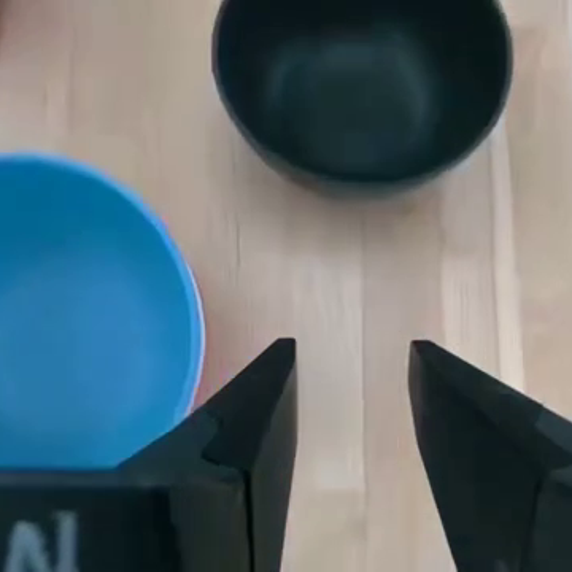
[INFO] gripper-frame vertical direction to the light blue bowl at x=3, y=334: down
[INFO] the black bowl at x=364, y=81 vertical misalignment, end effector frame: up: 2.4 in
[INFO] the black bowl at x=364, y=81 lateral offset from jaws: right: 1.3 in
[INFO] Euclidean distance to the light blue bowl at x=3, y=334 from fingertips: 9.0 in
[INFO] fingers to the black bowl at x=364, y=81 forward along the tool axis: 9.7 in
